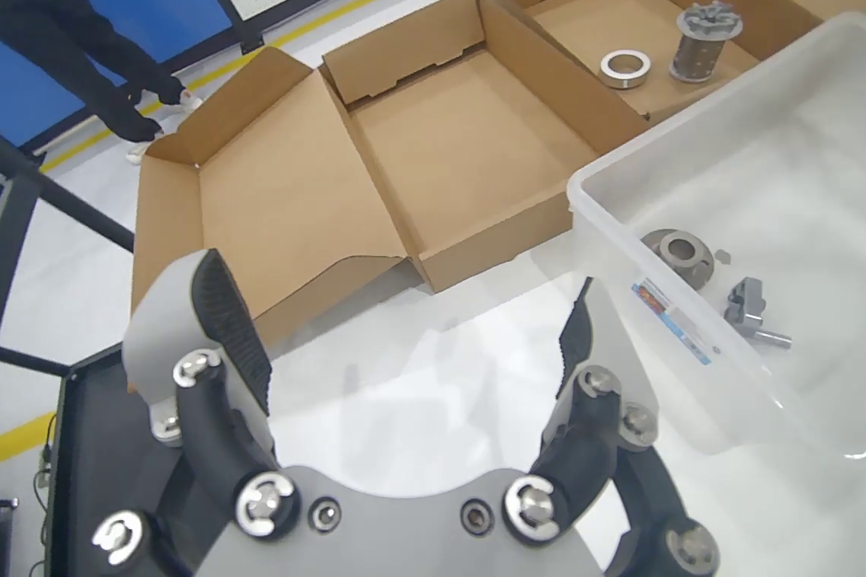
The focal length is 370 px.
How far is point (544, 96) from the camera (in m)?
0.383
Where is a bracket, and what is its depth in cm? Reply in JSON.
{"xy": [750, 316], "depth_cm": 23.6}
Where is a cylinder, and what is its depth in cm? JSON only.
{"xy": [701, 41], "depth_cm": 32.1}
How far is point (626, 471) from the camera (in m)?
0.079
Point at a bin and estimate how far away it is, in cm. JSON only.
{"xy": [663, 163], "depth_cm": 26.9}
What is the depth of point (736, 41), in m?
0.365
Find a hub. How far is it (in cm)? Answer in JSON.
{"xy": [680, 253], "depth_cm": 27.9}
